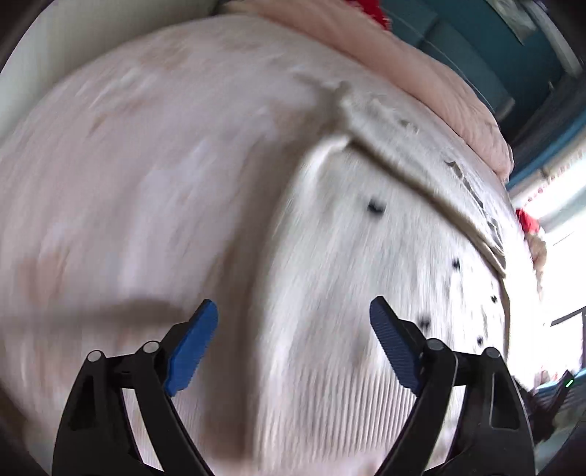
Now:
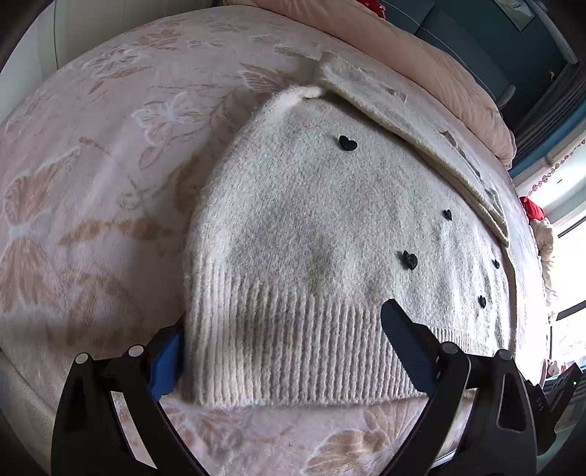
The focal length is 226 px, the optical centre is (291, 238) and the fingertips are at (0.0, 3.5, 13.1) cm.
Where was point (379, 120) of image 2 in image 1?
[402, 172]
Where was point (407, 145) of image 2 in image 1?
[424, 195]
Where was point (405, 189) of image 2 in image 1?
[423, 248]
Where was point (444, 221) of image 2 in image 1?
[453, 271]
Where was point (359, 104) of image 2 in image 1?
[385, 156]
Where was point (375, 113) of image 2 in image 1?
[398, 164]
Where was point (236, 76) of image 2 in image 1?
[257, 117]
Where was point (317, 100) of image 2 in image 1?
[344, 153]
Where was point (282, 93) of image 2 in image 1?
[312, 151]
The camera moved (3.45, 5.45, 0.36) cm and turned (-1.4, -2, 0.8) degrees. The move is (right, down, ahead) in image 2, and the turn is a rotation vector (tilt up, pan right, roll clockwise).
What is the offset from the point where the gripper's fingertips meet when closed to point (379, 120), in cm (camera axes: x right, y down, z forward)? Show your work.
Same point in image 1: (402, 172)
Lens distortion: too large to triangulate
Depth by eye ~ 23.7 cm
Right of the camera ~ 10.9 cm
Down from the camera ~ -14.6 cm
From the fingertips = (right, down, depth) - fingertips = (10.9, -14.6, 23.7) - (0.0, 3.5, 13.1) = (10.9, -18.1, 10.6) cm
Would the fingertips close on that exact spot? no
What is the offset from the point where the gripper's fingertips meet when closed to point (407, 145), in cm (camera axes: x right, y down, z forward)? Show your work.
Same point in image 1: (424, 195)
Lens distortion: too large to triangulate
Depth by eye ~ 26.0 cm
Right of the camera ~ 15.7 cm
Down from the camera ~ -12.8 cm
From the fingertips = (right, down, depth) - fingertips = (15.7, -12.8, 26.0) - (0.0, 3.5, 13.1) = (15.7, -16.3, 12.9) cm
Would the fingertips close on that exact spot? no
